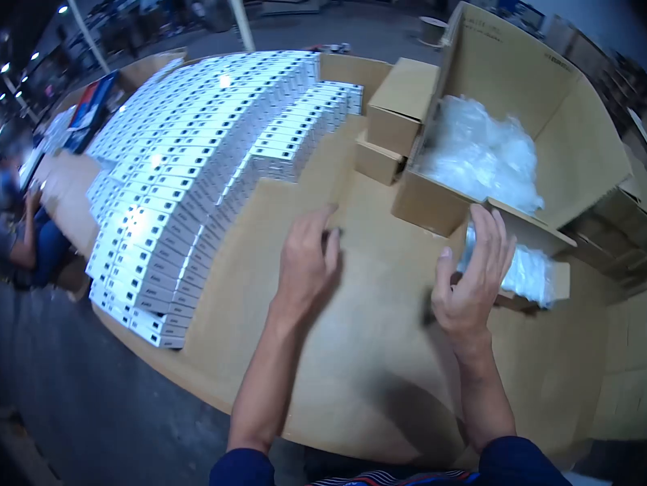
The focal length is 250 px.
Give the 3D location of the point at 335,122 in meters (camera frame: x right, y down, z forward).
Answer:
(0.027, -0.295, 0.561)

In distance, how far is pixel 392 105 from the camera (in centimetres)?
36.0

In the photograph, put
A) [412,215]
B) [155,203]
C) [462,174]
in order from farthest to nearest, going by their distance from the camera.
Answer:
[412,215] > [462,174] > [155,203]

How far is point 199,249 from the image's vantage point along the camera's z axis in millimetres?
428

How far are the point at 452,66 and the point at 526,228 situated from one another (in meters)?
0.360

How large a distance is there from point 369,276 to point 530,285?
314 millimetres

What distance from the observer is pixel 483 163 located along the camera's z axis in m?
0.387

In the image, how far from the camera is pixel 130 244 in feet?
1.040

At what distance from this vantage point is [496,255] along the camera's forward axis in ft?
0.765

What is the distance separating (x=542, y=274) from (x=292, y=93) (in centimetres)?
64.5

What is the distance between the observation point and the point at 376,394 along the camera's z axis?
0.365m

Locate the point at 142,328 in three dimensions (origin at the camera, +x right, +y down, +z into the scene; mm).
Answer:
(-335, 156, 352)

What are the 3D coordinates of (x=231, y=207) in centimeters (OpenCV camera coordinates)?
(-18.7, -7.3, 48.2)

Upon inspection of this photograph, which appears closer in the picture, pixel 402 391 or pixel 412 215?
pixel 402 391

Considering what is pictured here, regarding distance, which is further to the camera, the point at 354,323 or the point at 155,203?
the point at 354,323

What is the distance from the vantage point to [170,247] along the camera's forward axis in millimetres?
346

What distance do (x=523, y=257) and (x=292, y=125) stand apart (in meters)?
0.534

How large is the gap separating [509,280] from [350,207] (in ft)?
1.121

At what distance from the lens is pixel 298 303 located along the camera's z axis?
333 millimetres

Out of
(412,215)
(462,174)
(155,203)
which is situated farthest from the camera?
(412,215)

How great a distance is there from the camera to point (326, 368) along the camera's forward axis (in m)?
0.393

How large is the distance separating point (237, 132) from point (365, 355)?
458 mm
